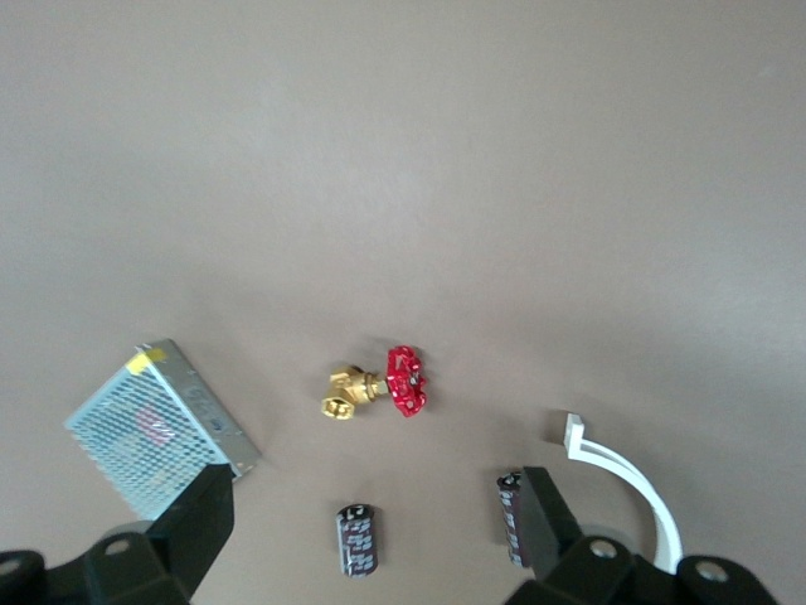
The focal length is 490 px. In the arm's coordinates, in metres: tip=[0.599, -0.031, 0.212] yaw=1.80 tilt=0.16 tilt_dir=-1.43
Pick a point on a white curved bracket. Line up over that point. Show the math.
White curved bracket: at (629, 474)
Where the gripper would land: (438, 367)
Gap right in the picture ≈ 0.135 m
Gap up in the picture ≈ -0.070 m
Picture right, in the arm's axes = (cos(yaw), sin(yaw)) = (cos(1.80), sin(1.80)) = (-0.227, 0.974)
Picture up, in the arm's axes = (-sin(yaw), cos(yaw)) = (-0.974, -0.227)
Move = gap right × picture right + gap up × picture up = 0.135 × (-0.227, 0.974) + (-0.070) × (-0.974, -0.227) = (0.038, 0.147) m
Target = tip + move = (0.599, -0.031) + (0.038, 0.147) = (0.637, 0.116) m
Distance to move = √(0.038² + 0.147²) = 0.152 m
Lined up already (within 0.02 m)? 0.152 ≥ 0.02, so no
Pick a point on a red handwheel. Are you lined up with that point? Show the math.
Red handwheel: at (406, 381)
Where the gripper would land: (438, 367)
Gap right in the picture ≈ -0.018 m
Gap up in the picture ≈ -0.002 m
Picture right, in the arm's axes = (cos(yaw), sin(yaw)) = (cos(1.80), sin(1.80)) = (-0.227, 0.974)
Picture up, in the arm's axes = (-sin(yaw), cos(yaw)) = (-0.974, -0.227)
Move = gap right × picture right + gap up × picture up = -0.018 × (-0.227, 0.974) + (-0.002) × (-0.974, -0.227) = (0.006, -0.017) m
Target = tip + move = (0.599, -0.031) + (0.006, -0.017) = (0.605, -0.048) m
Distance to move = √(0.006² + (-0.017)²) = 0.018 m
Lined up (within 0.02 m)? 0.018 < 0.02, so yes
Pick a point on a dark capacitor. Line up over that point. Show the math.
Dark capacitor: at (357, 540)
Where the gripper would land: (438, 367)
Gap right in the picture ≈ -0.064 m
Gap up in the picture ≈ -0.133 m
Picture right, in the arm's axes = (cos(yaw), sin(yaw)) = (cos(1.80), sin(1.80)) = (-0.227, 0.974)
Picture up, in the arm's axes = (-sin(yaw), cos(yaw)) = (-0.974, -0.227)
Move = gap right × picture right + gap up × picture up = -0.064 × (-0.227, 0.974) + (-0.133) × (-0.974, -0.227) = (0.144, -0.032) m
Target = tip + move = (0.599, -0.031) + (0.144, -0.032) = (0.743, -0.063) m
Distance to move = √(0.144² + (-0.032)²) = 0.148 m
Lined up already (within 0.02 m)? 0.148 ≥ 0.02, so no
